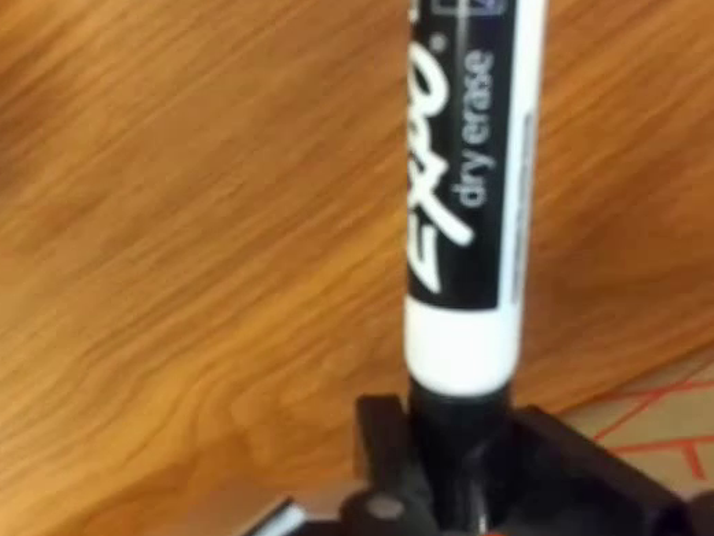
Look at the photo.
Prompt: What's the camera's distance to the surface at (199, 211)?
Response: Approximately 270 millimetres.

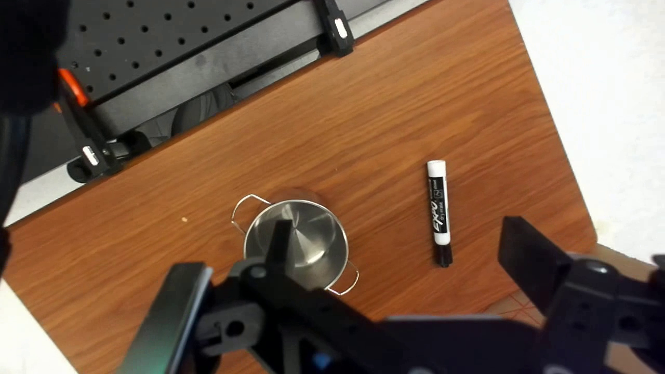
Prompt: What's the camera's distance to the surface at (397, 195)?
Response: Approximately 433 millimetres.

